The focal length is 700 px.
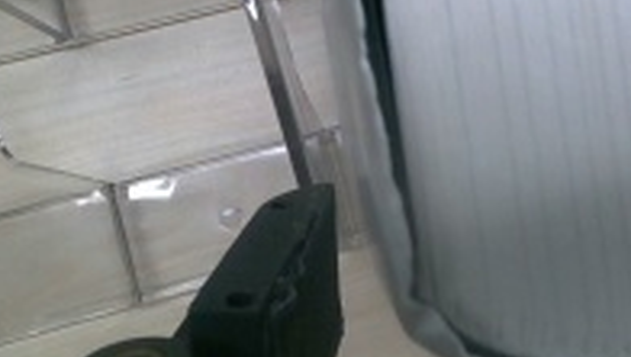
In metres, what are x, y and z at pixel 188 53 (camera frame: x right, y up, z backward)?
(-0.045, 0.046, -0.271)

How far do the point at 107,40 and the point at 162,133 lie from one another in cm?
3.9

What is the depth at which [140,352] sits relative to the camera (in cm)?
7.4

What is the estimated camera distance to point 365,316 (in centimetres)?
26.3

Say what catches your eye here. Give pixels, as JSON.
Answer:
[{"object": "book", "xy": [584, 82]}]

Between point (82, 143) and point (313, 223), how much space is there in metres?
0.195

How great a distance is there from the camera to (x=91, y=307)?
26.9cm

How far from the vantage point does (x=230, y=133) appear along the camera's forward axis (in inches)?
10.58

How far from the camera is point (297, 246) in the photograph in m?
0.090

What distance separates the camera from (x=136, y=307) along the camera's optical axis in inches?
10.55

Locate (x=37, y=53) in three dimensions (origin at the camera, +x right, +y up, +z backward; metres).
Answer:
(-0.099, 0.045, -0.275)

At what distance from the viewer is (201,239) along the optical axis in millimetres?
268

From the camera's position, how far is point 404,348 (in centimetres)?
26.2

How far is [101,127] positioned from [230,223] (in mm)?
58

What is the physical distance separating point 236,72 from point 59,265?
0.310 feet
